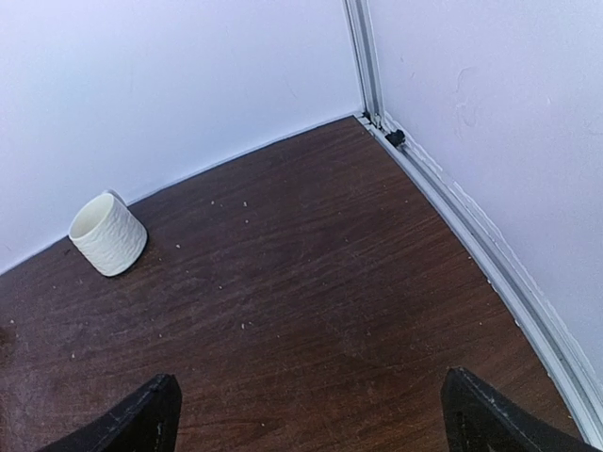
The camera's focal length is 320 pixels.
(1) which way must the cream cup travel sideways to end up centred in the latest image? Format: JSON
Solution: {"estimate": "right"}
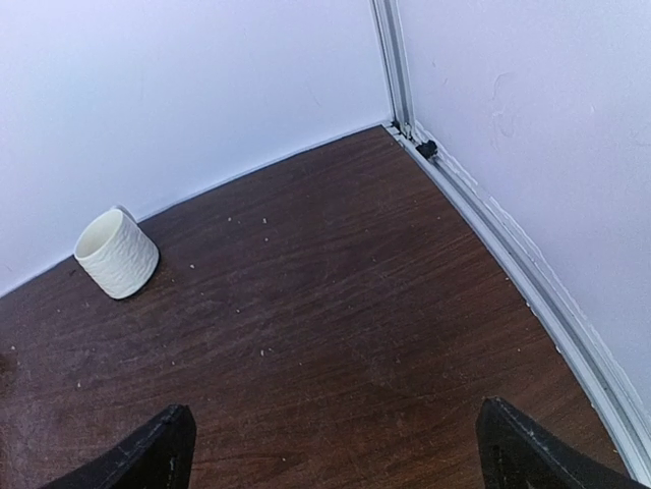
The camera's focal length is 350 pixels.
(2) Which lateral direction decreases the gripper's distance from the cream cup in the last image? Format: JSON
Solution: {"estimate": "left"}
